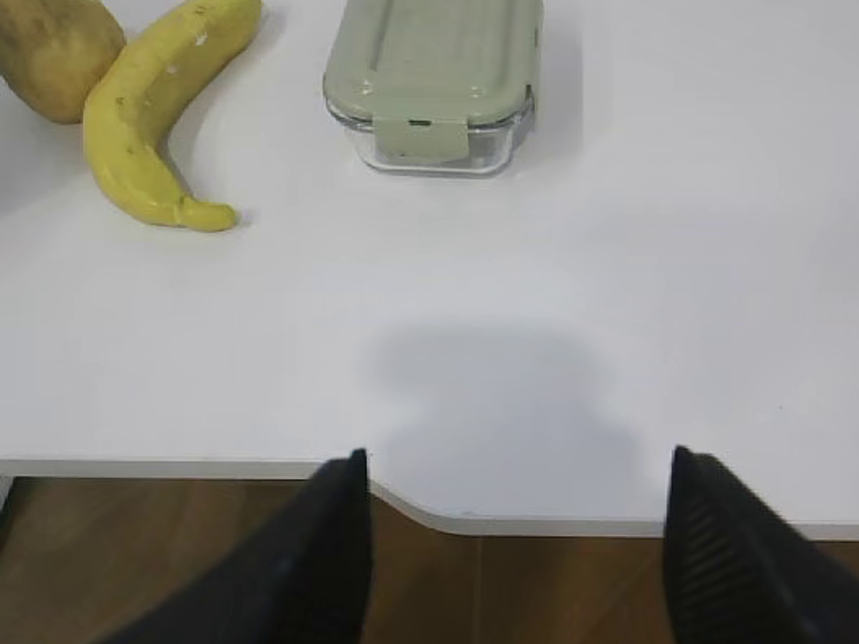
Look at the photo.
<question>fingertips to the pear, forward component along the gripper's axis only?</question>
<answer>35.3 centimetres</answer>
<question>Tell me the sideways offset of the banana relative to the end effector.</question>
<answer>18.5 centimetres to the left</answer>
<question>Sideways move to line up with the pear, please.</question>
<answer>23.0 centimetres to the left</answer>
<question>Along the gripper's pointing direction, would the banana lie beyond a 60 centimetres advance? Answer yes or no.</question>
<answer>no</answer>
